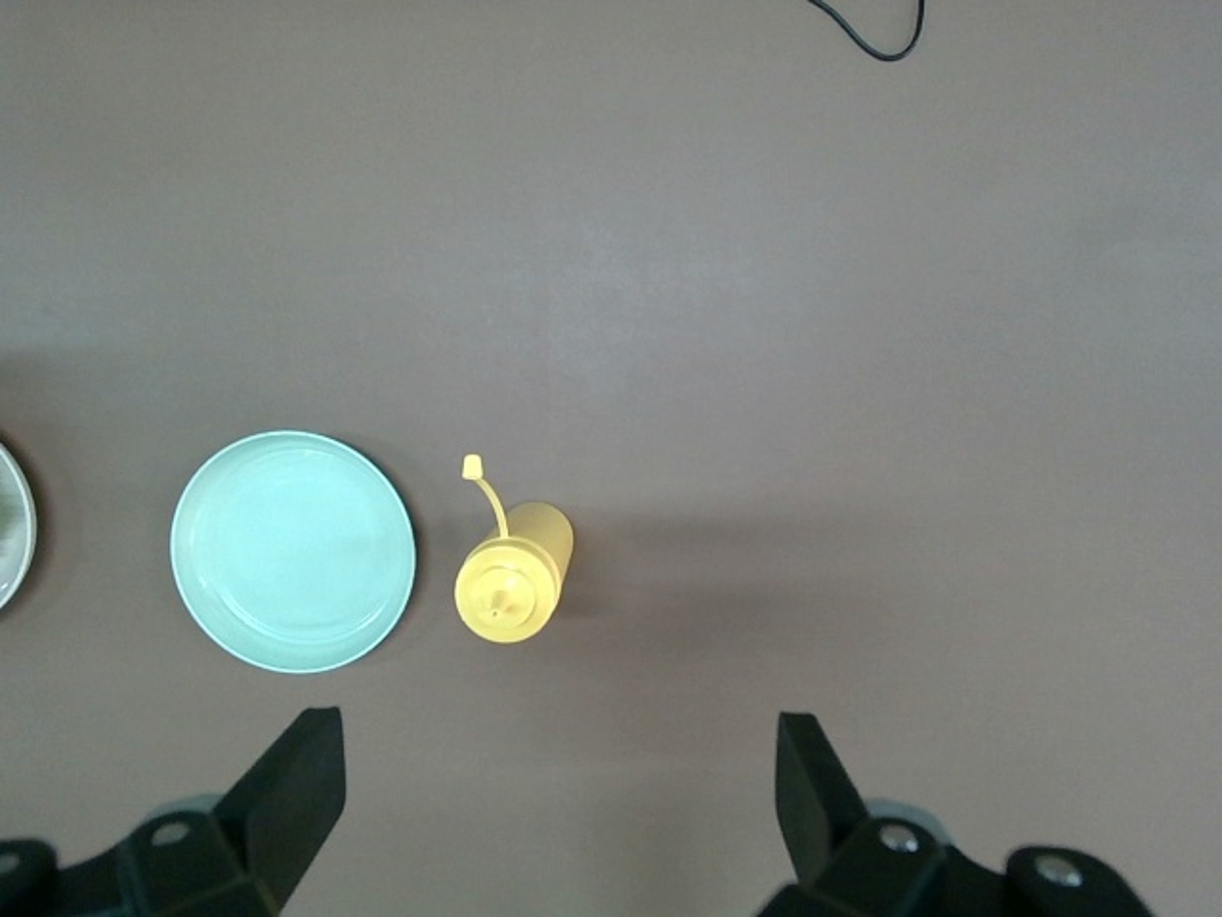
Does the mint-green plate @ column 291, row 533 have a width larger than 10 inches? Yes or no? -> No.
